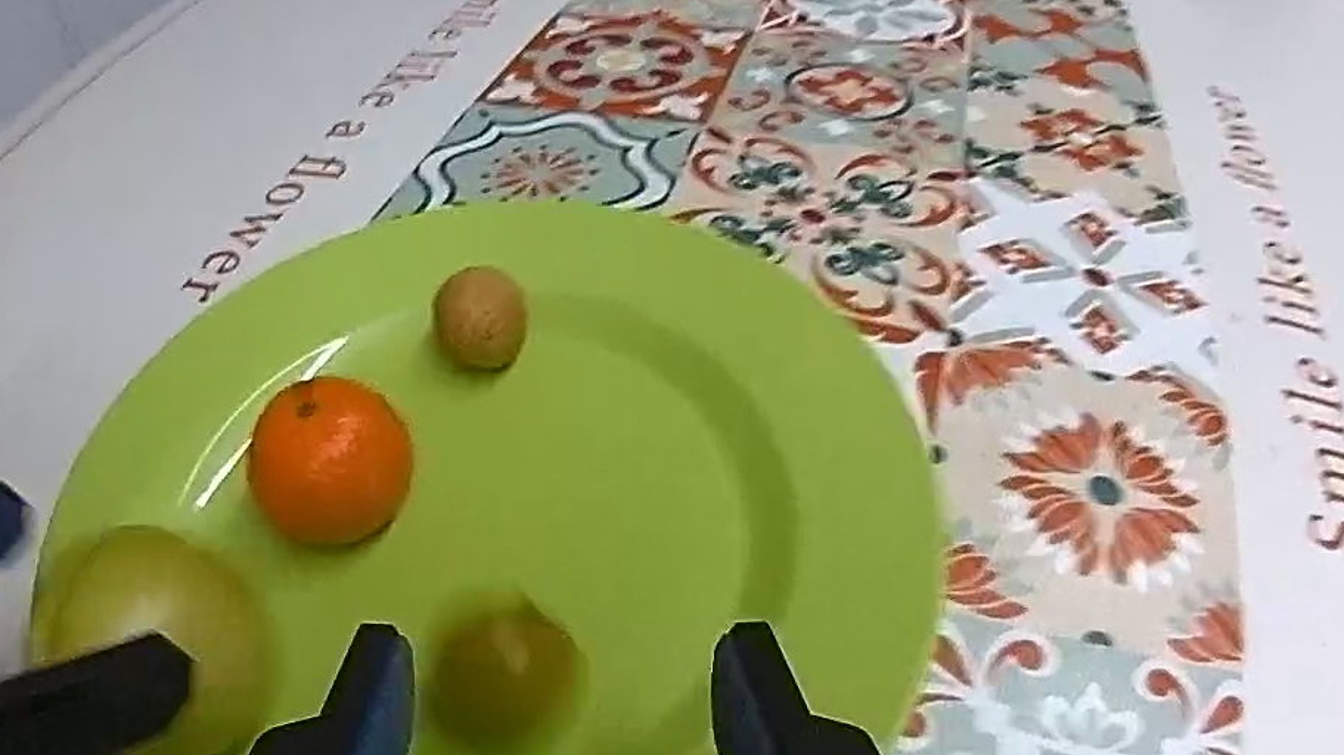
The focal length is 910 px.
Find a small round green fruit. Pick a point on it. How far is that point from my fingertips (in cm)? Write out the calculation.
Where the fingertips would meet: pixel (570, 654), depth ~ 12.9 cm
Small round green fruit: pixel (503, 667), depth ~ 16.9 cm
Ahead = object depth - fingertip depth = 16.9 - 12.9 = 4.0 cm
Right of the fingertips ~ -1.2 cm
Down from the fingertips ~ 1.4 cm
Straight-line distance = sqrt(ahead**2 + right**2 + down**2) = sqrt(4.0**2 + (-1.2)**2 + 1.4**2) = 4.4 cm
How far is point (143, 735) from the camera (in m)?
0.129
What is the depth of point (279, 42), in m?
0.452
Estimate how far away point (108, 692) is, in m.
0.121
